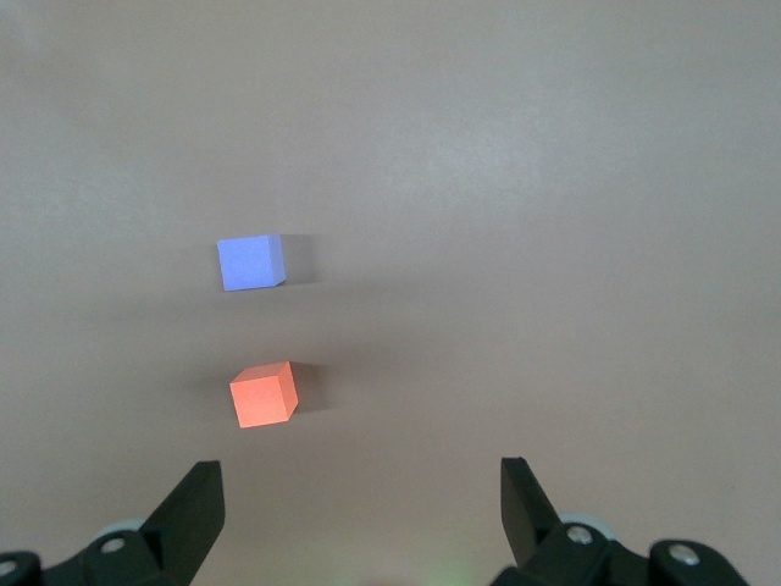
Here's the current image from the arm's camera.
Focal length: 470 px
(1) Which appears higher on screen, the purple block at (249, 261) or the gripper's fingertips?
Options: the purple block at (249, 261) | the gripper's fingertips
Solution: the purple block at (249, 261)
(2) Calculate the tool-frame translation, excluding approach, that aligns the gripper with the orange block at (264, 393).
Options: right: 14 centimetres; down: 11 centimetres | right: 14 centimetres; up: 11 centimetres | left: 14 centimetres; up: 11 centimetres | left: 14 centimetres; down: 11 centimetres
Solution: left: 14 centimetres; down: 11 centimetres
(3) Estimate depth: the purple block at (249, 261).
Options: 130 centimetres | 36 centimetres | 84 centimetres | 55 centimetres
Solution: 55 centimetres
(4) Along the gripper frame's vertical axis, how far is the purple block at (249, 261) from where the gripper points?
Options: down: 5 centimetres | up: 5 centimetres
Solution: up: 5 centimetres
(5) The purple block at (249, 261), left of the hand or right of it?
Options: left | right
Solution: left
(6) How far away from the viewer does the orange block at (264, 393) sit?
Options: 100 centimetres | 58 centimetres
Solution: 58 centimetres
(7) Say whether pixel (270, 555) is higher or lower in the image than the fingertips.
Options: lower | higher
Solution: lower
